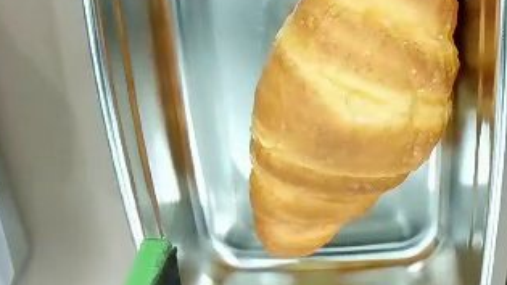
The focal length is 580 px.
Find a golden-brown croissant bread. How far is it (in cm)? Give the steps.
Pixel: (351, 102)
Edges: (274, 47), (448, 118)
Apparent span = √((448 − 274)² + (118 − 47)²) = 188 px
Physical span ≈ 6.4 cm
Depth = focal length × physical span ÷ apparent span = 580 × 6.4 ÷ 188 = 19.7 cm
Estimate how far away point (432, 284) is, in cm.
23.5
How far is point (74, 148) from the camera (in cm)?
24.2
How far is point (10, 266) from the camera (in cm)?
21.8
